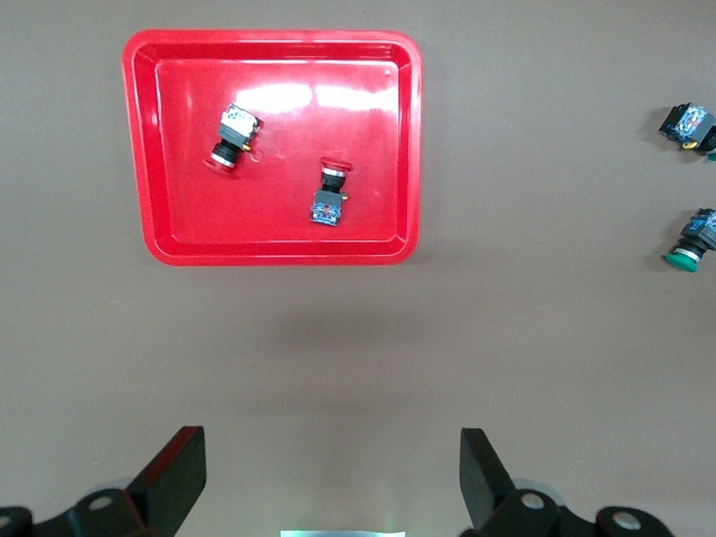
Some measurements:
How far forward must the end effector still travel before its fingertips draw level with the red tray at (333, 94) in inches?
It's 14.6 inches.
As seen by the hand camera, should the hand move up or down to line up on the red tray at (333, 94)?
Go up.
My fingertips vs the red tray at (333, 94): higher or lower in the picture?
The fingertips are lower in the picture.
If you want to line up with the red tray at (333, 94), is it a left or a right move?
Pretty sure it's left.
